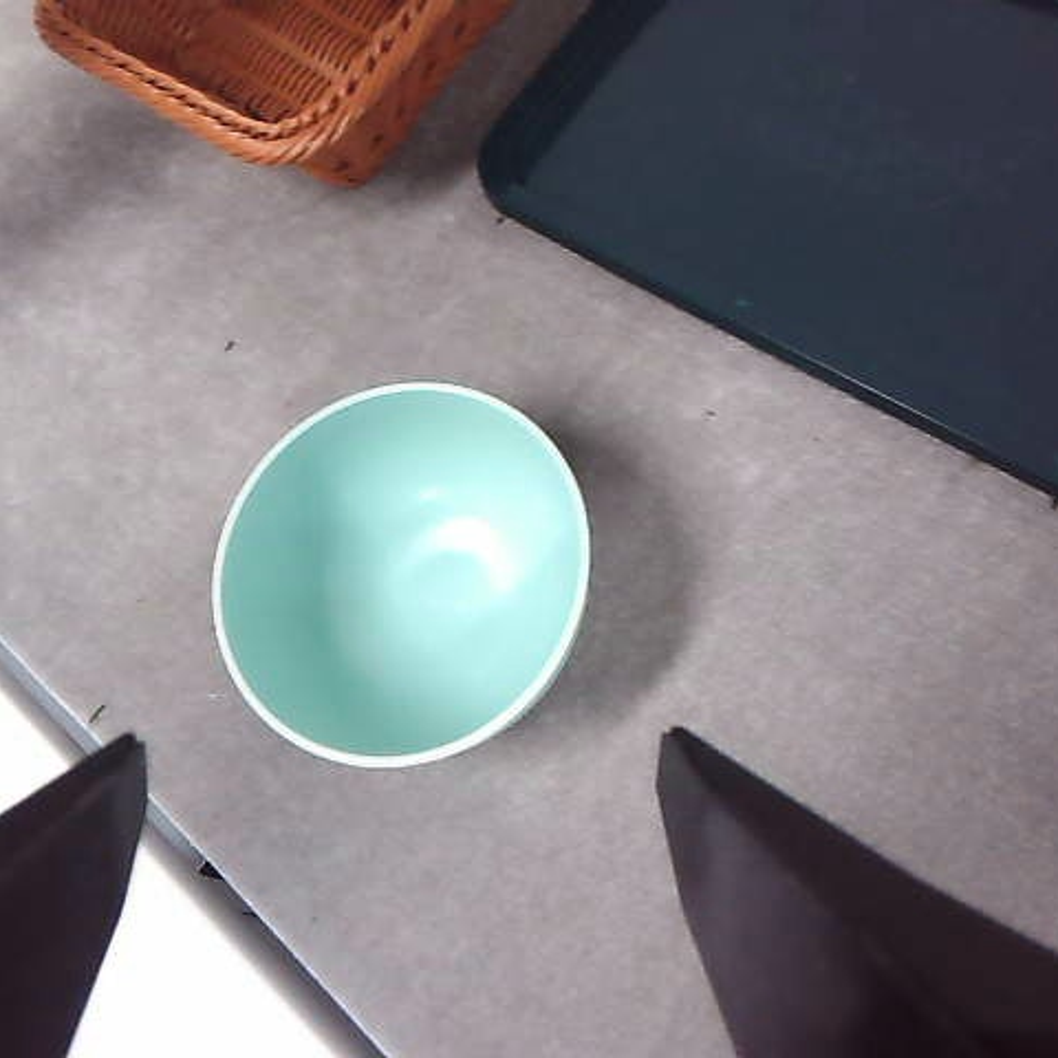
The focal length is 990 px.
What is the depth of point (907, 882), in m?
0.084
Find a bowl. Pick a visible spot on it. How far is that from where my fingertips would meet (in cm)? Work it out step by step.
Where the fingertips would meet: at (408, 764), depth ≈ 12.3 cm
Bowl: at (402, 574), depth ≈ 35.0 cm
Ahead = object depth - fingertip depth = 35.0 - 12.3 = 22.7 cm
Right of the fingertips ≈ -0.1 cm
Down from the fingertips ≈ -1.3 cm
Total distance = √(ahead² + right² + down²) = √(22.7² + (-0.1)² + (-1.3)²) = 22.7 cm
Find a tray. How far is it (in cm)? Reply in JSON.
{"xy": [827, 201], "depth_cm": 34.4}
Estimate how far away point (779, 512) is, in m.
0.319
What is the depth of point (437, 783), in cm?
32.8
